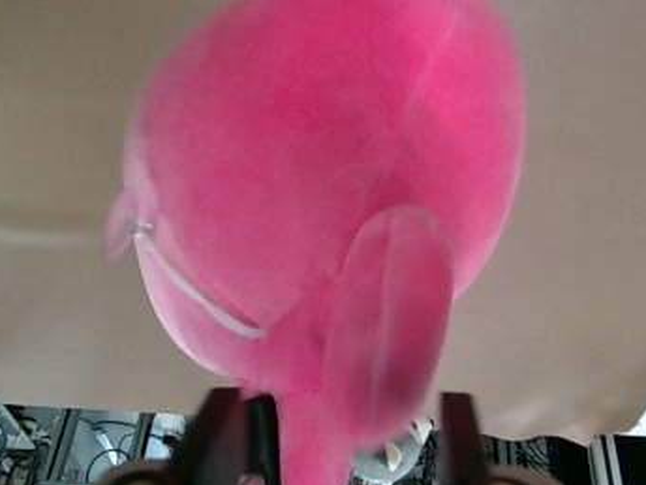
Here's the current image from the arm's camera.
what is the distance from camera to the spot at column 554, row 245 minus the distance to the spot at column 500, row 78
Tell me briefly.
Roughly 65.6 cm.
Tell me the distance from the viewpoint to the spot at column 128, row 397. Answer in a sentence.
The spot at column 128, row 397 sits about 132.0 cm away.
How much distance separates the camera from the spot at column 293, row 136? Tell me briefly.
19.4 cm or so.
If I drew a straight line from the spot at column 500, row 78 to the spot at column 554, row 245, how long would it be? Answer in a sentence.
I'd say 69.6 cm.
If you measured from the camera, would the spot at column 51, row 194 or the spot at column 201, row 2 be closer? Tell me briefly.
the spot at column 201, row 2
distance from camera to the spot at column 203, row 470? Answer in a sentence.
It's 13.1 cm away.
